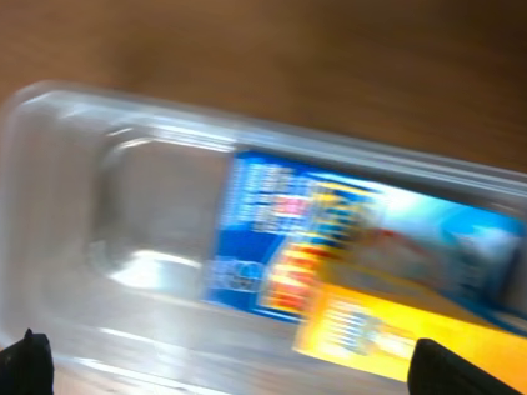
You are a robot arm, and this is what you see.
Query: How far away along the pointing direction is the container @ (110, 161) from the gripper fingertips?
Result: 20.7cm.
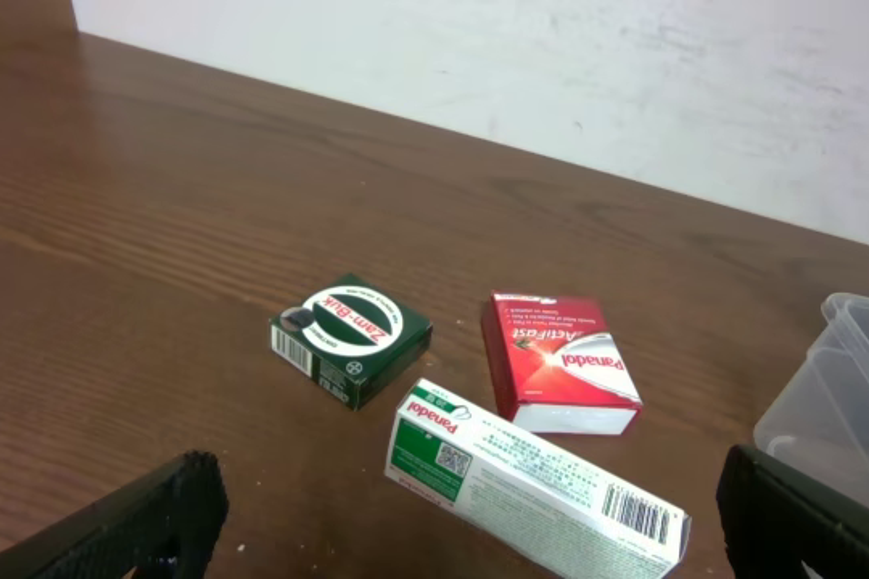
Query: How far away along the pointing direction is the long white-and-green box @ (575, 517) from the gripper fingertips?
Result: 7.1cm.
